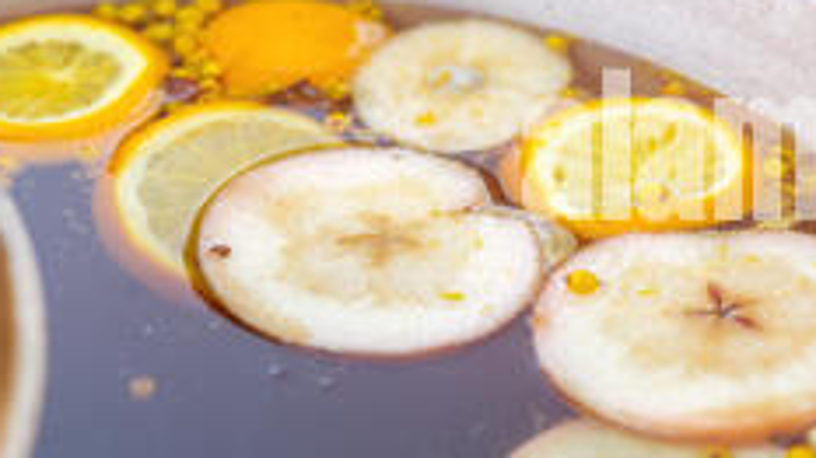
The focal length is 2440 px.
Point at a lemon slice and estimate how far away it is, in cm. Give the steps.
Location: (194, 169)
Endpoints: (120, 218), (285, 110)
Size in pixels = √((285 - 120)² + (218 - 110)²) = 197 px
Physical size ≈ 4.5 cm
Distance from the camera = focal length × physical size / size in pixels = 2440 × 4.5 / 197 = 55.7 cm
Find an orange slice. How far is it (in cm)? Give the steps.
Location: (635, 166)
Endpoints: (520, 166), (747, 169)
Size in pixels = √((747 - 520)² + (169 - 166)²) = 227 px
Physical size ≈ 5.1 cm
Distance from the camera = focal length × physical size / size in pixels = 2440 × 5.1 / 227 = 54.8 cm
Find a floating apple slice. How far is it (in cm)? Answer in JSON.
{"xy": [719, 333], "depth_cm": 50.9}
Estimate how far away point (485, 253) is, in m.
0.530
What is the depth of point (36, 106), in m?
0.560
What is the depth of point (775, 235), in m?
0.535
